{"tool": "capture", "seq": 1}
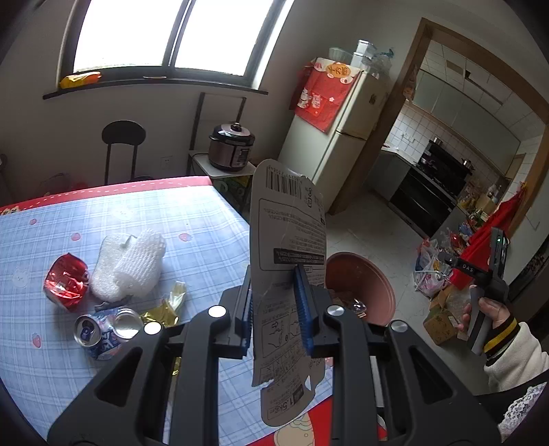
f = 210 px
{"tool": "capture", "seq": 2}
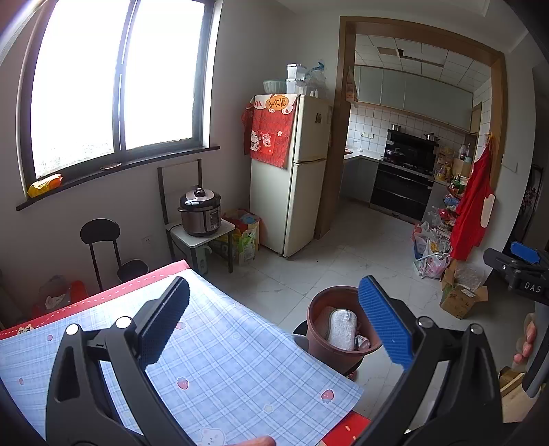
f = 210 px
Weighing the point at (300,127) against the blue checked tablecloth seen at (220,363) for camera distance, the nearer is the blue checked tablecloth seen at (220,363).
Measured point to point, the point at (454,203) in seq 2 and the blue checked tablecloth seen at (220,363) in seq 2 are 273 cm apart.
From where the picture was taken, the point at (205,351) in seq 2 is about 39 cm away.
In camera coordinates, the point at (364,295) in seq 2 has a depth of 10 cm.
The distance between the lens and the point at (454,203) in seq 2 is 183 cm.
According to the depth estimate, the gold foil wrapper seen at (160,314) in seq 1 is 26 cm from the camera.
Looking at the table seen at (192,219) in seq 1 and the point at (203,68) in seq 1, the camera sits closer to the table seen at (192,219) in seq 1.
